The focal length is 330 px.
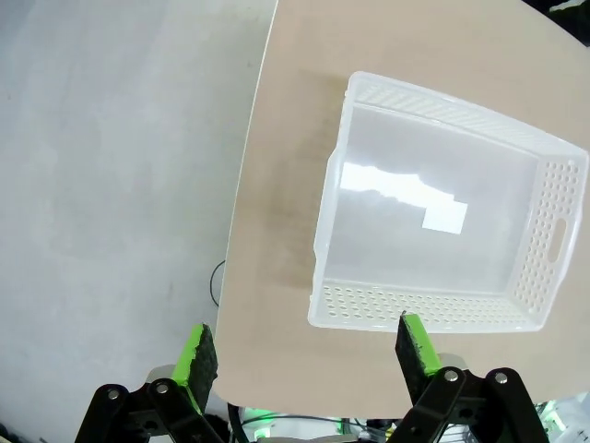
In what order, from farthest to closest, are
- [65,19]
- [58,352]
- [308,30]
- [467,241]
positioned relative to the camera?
[58,352] > [65,19] > [467,241] > [308,30]

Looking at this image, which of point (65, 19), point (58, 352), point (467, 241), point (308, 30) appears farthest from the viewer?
point (58, 352)

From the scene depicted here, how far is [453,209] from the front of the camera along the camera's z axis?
0.34m

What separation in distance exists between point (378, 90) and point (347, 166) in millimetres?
87

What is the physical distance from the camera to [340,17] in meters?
0.28

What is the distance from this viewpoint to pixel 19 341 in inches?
53.31

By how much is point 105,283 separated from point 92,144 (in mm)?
593

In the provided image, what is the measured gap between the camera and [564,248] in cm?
28.0

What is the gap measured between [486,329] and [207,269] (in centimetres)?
113.0

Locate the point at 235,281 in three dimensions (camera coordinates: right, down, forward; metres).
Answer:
(-0.062, 0.057, 0.344)

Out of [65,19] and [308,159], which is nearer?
[308,159]

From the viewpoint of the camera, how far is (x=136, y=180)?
118.2 centimetres

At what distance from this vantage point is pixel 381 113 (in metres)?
0.31

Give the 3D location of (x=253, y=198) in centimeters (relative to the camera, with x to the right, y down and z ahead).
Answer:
(-3.9, -2.7, 32.3)

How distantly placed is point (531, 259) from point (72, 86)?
153.2 centimetres

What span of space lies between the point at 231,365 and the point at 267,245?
0.16 meters

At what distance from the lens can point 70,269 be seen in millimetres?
1256

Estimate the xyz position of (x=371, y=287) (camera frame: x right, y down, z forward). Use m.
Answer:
(0.083, 0.066, 0.350)

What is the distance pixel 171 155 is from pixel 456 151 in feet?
3.52

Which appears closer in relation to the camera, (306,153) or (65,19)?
(306,153)

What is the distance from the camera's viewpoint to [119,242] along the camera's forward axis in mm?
1238

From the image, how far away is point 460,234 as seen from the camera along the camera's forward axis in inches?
13.51

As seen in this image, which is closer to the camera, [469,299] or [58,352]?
[469,299]
